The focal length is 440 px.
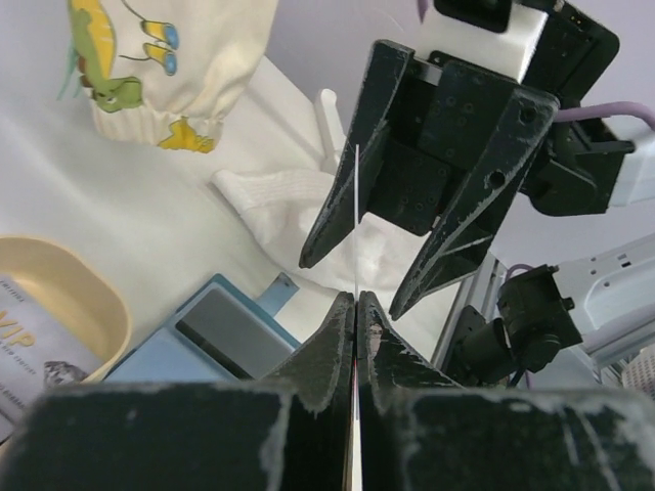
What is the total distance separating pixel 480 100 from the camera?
0.219 metres

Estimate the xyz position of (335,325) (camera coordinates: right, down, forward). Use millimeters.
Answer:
(2, 20, 110)

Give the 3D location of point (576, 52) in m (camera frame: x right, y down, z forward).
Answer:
(0.153, -0.119, 0.259)

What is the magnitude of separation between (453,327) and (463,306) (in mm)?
55

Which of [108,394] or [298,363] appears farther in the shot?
[298,363]

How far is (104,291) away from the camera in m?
0.289

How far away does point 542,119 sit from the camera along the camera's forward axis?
0.644ft

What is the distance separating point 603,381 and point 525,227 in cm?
29.0

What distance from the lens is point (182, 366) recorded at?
0.316 meters

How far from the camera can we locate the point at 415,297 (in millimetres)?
210

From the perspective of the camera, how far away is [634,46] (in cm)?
55.9

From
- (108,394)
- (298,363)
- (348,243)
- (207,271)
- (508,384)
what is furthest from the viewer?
(508,384)

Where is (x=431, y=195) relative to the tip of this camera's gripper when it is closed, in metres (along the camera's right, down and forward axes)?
(0.051, -0.048, 0.106)

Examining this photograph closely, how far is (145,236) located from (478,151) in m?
0.278

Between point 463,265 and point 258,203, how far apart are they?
0.870 ft

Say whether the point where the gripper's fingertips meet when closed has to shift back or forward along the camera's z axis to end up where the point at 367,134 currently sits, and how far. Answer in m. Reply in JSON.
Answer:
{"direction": "forward", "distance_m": 0.080}

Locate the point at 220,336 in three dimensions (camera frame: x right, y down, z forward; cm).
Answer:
(-8.2, 7.0, 34.8)

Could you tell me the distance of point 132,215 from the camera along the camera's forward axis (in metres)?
0.385

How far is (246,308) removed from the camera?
0.383 metres

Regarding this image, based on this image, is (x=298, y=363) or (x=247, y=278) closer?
(x=298, y=363)

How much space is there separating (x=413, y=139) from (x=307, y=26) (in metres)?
0.594

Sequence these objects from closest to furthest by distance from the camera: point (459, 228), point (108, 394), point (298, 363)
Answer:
point (108, 394), point (298, 363), point (459, 228)

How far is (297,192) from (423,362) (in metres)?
0.419

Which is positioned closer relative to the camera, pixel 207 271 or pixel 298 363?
pixel 298 363

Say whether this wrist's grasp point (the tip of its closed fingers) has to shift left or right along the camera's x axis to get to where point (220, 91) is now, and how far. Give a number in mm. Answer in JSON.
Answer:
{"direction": "left", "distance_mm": 73}

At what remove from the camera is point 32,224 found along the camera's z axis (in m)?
0.331

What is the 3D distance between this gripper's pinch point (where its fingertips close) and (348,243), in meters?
0.321
